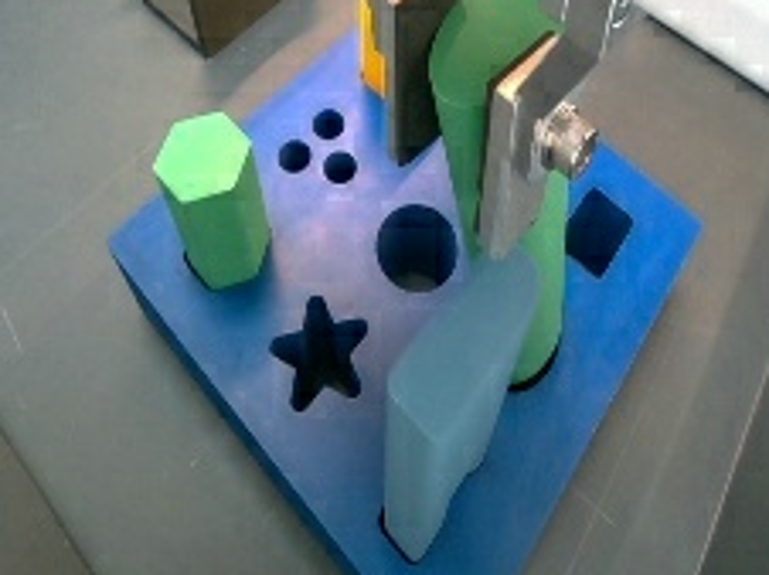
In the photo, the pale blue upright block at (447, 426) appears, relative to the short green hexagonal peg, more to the right.
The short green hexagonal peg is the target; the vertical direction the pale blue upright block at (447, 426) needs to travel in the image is up.
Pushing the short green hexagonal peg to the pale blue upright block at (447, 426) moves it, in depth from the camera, closer
